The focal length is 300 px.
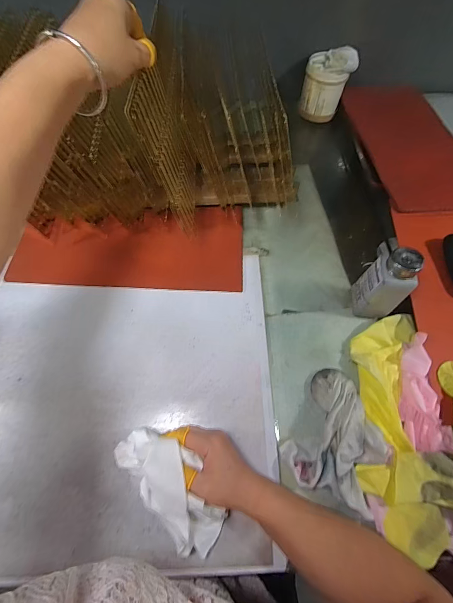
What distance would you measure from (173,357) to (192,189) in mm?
307

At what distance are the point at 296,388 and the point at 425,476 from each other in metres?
0.18

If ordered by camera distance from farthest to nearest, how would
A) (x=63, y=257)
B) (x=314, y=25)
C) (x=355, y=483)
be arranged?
(x=314, y=25) > (x=63, y=257) > (x=355, y=483)

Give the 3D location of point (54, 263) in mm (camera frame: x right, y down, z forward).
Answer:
(-297, -66, 515)

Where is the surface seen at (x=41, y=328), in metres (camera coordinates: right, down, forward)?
(-0.284, 0.041, 0.457)

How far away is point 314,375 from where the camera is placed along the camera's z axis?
1.425ft

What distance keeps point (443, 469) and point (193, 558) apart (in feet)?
1.00

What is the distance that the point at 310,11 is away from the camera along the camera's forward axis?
655mm

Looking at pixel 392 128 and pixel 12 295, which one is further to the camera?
pixel 392 128

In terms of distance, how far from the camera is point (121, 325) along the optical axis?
464 mm

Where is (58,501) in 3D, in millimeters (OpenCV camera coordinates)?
(-201, 240, 356)

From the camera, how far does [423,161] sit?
0.63 m

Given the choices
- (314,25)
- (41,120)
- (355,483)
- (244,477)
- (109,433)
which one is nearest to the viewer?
(41,120)

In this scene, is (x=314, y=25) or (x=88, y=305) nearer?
(x=88, y=305)

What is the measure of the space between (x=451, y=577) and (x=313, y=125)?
1.24 metres

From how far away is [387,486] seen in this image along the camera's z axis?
0.36 m

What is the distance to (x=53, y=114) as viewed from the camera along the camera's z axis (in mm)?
234

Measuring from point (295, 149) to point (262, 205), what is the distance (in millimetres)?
361

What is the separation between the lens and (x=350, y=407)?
377 millimetres

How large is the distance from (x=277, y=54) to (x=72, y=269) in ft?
2.28

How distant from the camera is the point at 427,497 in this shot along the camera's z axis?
351 mm

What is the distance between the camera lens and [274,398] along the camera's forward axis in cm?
42.6
